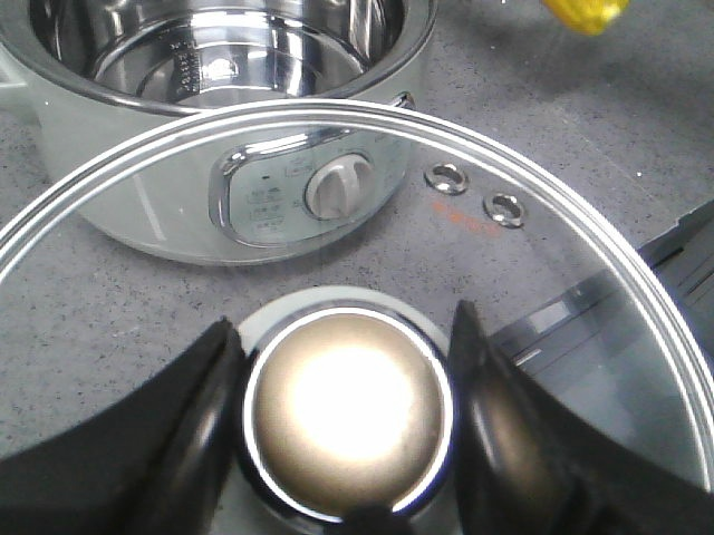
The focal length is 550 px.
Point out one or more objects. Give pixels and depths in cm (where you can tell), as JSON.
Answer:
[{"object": "counter", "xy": [67, 324], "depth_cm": 31.7}, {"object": "lid knob", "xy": [348, 409], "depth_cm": 10.4}, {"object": "pot", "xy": [146, 200], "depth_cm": 27.9}, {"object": "glass lid", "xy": [581, 301]}]

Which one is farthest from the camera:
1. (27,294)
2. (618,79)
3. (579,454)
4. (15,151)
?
(618,79)

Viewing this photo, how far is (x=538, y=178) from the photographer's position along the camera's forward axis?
7.57 inches

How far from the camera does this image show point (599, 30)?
38.7 cm

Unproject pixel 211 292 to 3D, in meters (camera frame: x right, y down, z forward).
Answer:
(-0.091, 0.031, 0.339)

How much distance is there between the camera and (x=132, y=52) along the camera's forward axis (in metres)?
0.395

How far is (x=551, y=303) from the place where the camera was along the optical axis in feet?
1.182

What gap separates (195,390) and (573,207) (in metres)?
0.146

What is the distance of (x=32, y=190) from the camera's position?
1.227ft

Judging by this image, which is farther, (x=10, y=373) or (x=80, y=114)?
(x=10, y=373)

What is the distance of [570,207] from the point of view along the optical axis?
0.189 meters

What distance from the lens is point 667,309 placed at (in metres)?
0.177

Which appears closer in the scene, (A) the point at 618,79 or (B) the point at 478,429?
(B) the point at 478,429

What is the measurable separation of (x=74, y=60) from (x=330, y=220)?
197 millimetres

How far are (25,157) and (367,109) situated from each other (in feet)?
1.003

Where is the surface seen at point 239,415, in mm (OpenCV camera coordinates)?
(-22, 32, 104)

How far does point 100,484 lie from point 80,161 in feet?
0.808

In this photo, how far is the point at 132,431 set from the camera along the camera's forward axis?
0.075 m
